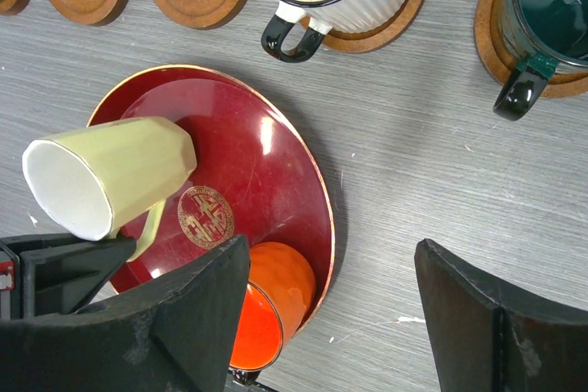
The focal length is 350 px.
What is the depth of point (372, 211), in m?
0.320
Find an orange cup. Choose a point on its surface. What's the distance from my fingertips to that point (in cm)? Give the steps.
Where the fingertips would meet: pixel (331, 243), depth ~ 14.9 cm
Orange cup: pixel (281, 287), depth ~ 28.8 cm
Ahead = object depth - fingertip depth = 28.8 - 14.9 = 13.9 cm
Right of the fingertips ~ -4.4 cm
Down from the fingertips ~ 5.3 cm
Total distance = sqrt(ahead**2 + right**2 + down**2) = sqrt(13.9**2 + (-4.4)**2 + 5.3**2) = 15.5 cm
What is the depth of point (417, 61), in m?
0.277
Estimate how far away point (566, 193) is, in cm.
27.0
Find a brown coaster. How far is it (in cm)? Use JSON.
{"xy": [567, 85], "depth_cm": 24.2}
